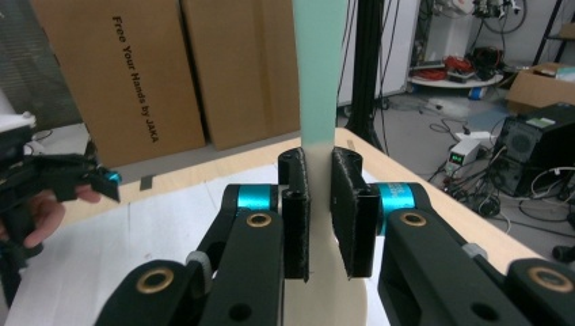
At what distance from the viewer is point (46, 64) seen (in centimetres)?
203.3

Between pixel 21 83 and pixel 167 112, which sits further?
pixel 21 83

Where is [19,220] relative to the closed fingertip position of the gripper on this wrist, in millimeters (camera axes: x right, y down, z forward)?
(-280, 52, 185)

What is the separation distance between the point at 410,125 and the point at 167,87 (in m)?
1.655

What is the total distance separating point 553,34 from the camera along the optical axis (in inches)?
90.99

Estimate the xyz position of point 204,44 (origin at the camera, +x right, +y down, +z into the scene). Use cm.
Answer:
(-45.2, -64.6, 160.3)

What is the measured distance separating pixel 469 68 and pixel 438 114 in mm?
620

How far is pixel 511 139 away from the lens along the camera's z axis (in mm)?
1337

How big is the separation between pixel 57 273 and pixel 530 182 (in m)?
1.750

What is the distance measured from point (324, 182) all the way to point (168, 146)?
195.3 centimetres

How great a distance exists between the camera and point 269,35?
1.737 m

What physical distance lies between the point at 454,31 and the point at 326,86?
3043 millimetres

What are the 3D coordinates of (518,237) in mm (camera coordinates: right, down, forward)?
(969, 311, 1223)

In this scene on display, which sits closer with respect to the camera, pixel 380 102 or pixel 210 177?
pixel 210 177

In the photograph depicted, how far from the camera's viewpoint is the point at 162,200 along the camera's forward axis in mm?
477

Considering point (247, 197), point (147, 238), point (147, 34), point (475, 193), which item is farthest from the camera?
point (147, 34)

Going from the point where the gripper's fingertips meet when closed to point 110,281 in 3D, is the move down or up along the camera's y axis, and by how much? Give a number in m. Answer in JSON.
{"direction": "down", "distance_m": 0.135}

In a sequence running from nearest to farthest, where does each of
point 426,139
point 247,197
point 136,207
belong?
1. point 247,197
2. point 136,207
3. point 426,139

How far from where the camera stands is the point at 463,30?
2.553 meters

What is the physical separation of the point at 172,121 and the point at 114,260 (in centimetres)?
157.4

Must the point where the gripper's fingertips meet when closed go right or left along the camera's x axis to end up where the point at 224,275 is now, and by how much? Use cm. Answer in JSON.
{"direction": "left", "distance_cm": 1.9}

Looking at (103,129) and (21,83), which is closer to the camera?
(103,129)

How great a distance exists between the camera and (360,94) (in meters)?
1.323

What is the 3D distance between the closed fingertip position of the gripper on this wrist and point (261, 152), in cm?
50.7

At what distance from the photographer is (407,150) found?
185.9 cm

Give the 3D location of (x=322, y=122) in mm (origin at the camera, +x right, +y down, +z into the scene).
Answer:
(10, -11, 86)

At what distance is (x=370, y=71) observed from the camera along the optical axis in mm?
1268
